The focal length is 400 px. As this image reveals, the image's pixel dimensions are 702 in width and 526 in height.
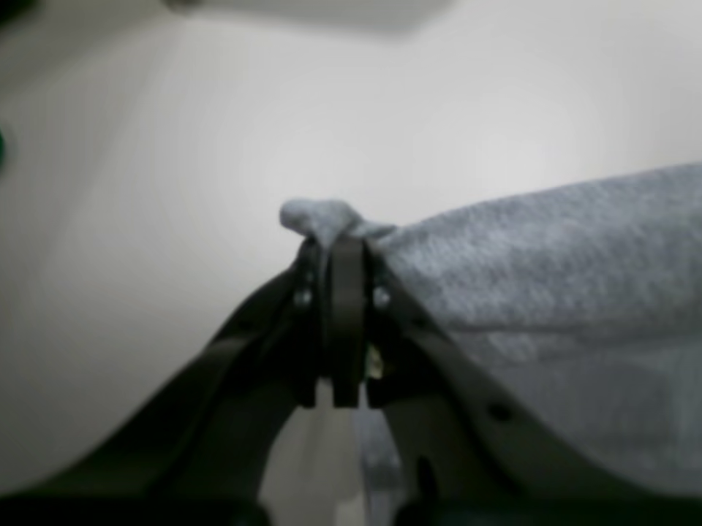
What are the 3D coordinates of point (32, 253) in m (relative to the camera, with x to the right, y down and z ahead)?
(-0.247, -0.007, 0.296)

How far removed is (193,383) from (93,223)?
0.280 meters

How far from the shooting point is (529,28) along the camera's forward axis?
0.235 meters

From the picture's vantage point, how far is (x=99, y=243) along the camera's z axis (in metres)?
0.284

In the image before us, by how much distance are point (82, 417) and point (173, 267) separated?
130mm

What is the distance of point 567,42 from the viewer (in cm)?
23.0

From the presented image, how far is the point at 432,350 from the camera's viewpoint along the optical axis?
0.077 meters

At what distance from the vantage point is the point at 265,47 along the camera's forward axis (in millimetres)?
269

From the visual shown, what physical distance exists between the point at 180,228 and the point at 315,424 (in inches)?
6.32

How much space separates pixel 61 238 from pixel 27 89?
13.1cm

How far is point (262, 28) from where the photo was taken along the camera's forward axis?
0.271m

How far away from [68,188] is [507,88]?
0.315m

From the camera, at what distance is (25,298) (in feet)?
0.963

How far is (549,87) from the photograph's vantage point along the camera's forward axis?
0.758 ft

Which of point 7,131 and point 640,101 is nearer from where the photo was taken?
point 640,101

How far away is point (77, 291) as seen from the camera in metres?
0.285

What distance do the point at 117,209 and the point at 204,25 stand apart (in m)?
0.146

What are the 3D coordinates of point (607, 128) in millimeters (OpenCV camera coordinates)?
(141, -74, 224)

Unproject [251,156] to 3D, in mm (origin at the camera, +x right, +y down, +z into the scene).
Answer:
(-67, -72, 266)
